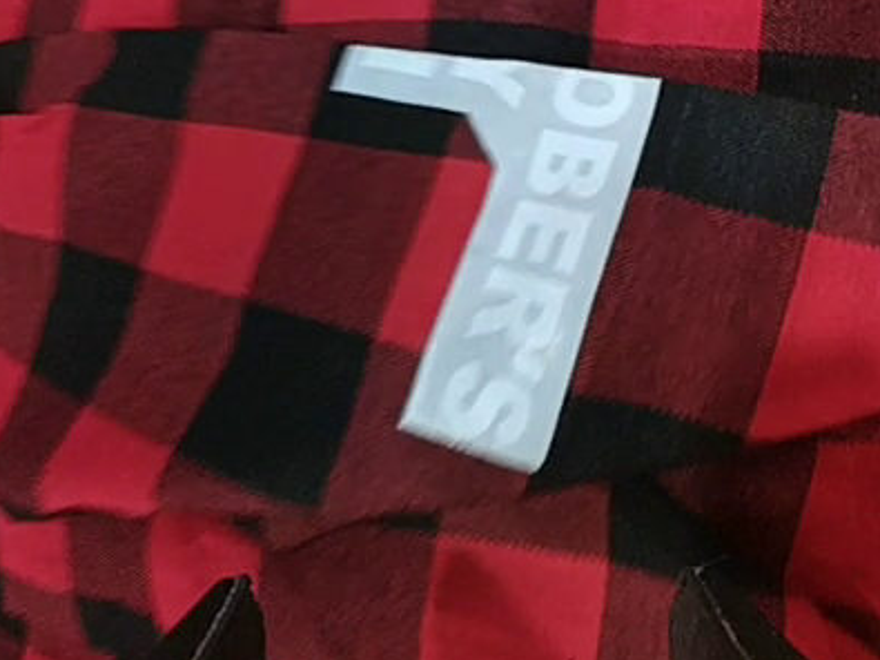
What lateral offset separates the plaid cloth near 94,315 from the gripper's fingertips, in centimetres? left 9.4 centimetres
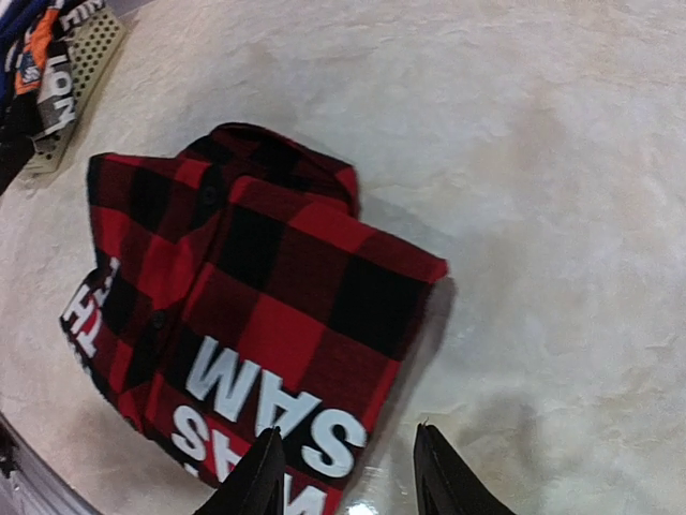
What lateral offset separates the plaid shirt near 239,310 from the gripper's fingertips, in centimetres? left 5.7 centimetres
